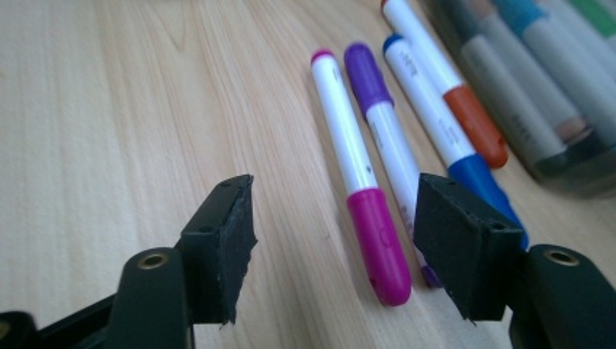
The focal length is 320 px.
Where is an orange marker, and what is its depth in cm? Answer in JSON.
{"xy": [481, 133], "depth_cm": 15.6}
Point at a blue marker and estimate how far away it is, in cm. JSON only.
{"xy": [465, 163], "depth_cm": 14.9}
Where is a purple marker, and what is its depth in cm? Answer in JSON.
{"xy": [375, 101], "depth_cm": 16.1}
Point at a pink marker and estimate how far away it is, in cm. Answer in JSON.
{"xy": [366, 202], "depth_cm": 13.4}
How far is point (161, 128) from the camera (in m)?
0.160
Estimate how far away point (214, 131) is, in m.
0.162
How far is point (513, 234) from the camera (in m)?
0.065
